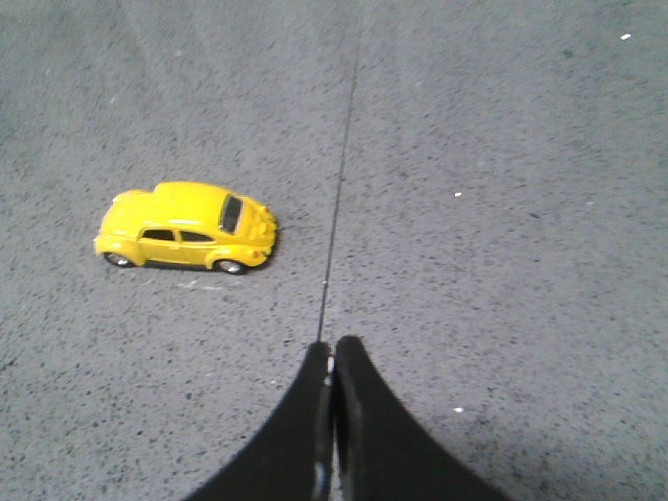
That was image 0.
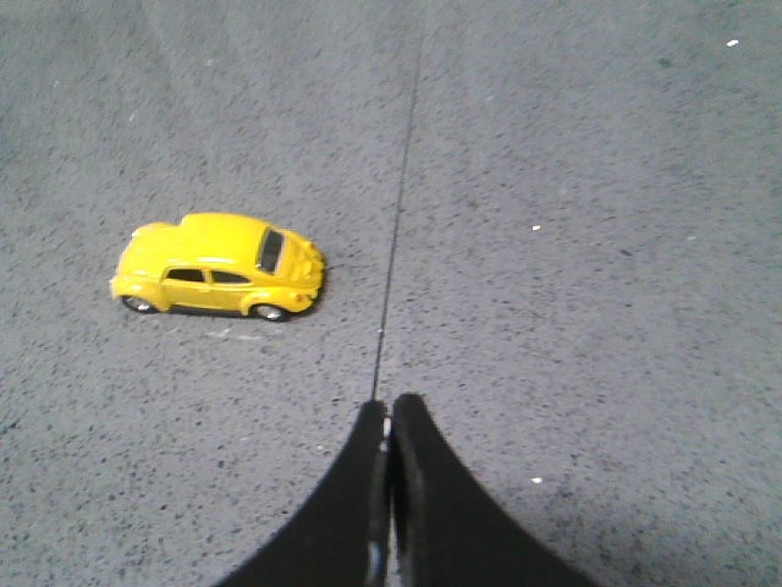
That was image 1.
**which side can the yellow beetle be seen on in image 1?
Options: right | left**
left

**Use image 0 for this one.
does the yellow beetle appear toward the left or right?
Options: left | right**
left

